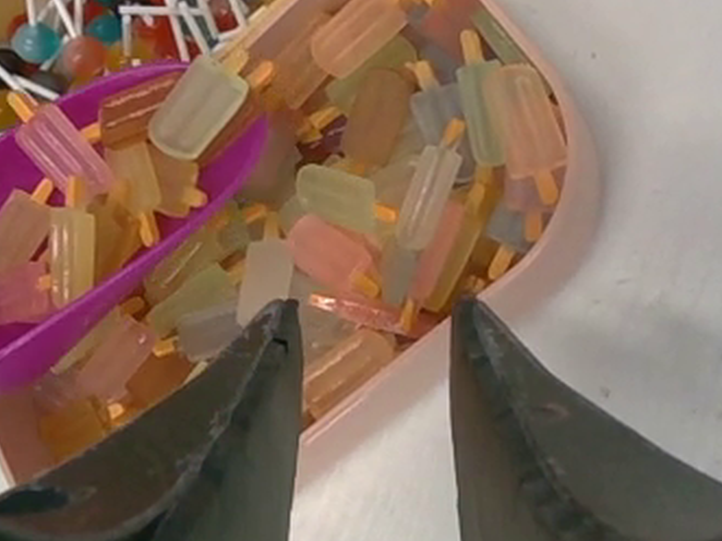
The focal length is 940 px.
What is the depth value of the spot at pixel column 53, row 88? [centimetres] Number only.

31.1

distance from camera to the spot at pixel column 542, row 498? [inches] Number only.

2.9

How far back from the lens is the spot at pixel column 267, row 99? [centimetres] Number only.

26.6

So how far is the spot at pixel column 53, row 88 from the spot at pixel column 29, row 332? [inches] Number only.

4.6

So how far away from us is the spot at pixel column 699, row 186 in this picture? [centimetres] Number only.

24.4

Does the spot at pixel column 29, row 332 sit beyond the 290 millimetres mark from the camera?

Nope

